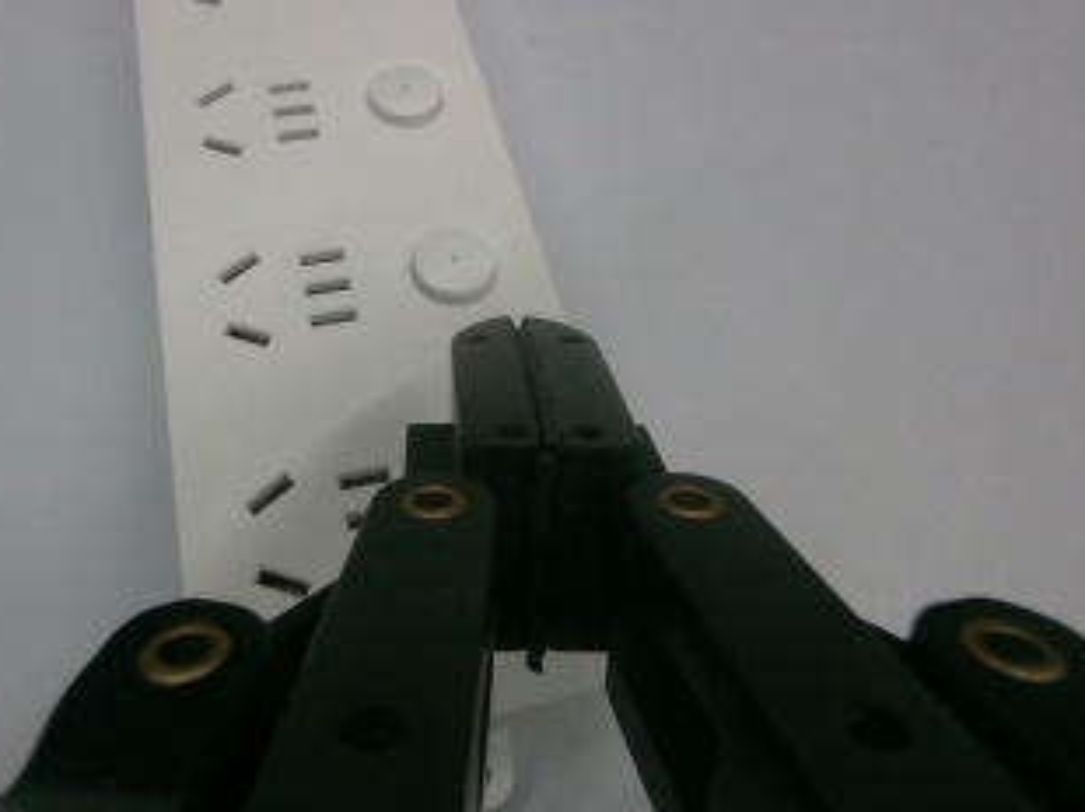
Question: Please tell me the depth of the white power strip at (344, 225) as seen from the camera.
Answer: It's about 14 cm away.

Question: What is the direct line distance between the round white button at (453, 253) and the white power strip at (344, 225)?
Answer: That's roughly 2 cm.

